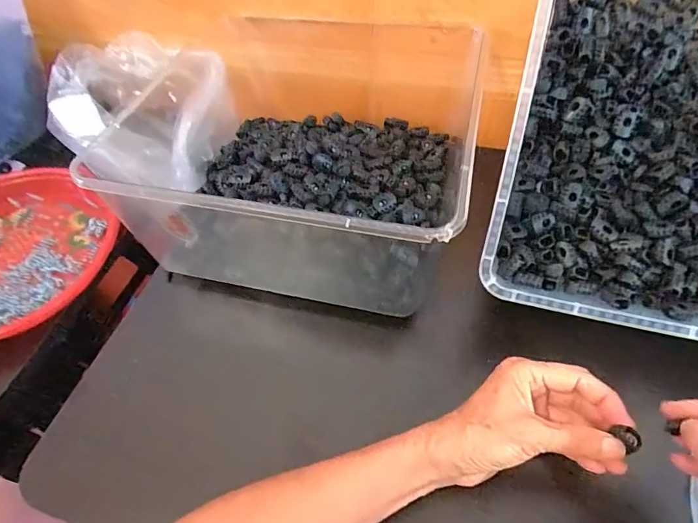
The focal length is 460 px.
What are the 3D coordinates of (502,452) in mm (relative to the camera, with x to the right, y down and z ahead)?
(97, 121, 295)

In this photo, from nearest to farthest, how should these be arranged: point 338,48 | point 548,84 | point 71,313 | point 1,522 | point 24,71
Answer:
point 548,84, point 71,313, point 338,48, point 24,71, point 1,522

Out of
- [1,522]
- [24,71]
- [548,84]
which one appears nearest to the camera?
[548,84]

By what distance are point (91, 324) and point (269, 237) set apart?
24.2cm

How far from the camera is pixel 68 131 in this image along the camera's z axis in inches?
20.59

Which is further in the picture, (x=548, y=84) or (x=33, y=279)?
(x=33, y=279)

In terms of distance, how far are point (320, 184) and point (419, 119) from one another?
19.8 centimetres

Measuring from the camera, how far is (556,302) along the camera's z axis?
13.90 inches

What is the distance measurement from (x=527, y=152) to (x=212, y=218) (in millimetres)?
282

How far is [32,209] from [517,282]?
0.543 m

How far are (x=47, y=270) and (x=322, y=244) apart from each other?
0.306 m

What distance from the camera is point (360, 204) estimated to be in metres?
0.406

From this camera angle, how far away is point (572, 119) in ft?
1.329

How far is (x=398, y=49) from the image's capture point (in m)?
0.517

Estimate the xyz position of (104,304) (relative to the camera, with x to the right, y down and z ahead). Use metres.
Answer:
(-0.268, 0.047, 0.490)

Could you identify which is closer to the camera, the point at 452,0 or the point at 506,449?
the point at 506,449

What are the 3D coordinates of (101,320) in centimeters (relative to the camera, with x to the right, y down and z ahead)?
(-27.3, 6.6, 49.3)

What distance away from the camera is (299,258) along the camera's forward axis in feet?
1.339

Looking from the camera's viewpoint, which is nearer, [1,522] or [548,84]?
[548,84]

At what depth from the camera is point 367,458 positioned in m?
0.298

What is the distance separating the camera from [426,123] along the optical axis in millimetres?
557

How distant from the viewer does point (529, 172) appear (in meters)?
0.390

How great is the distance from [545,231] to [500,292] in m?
0.064
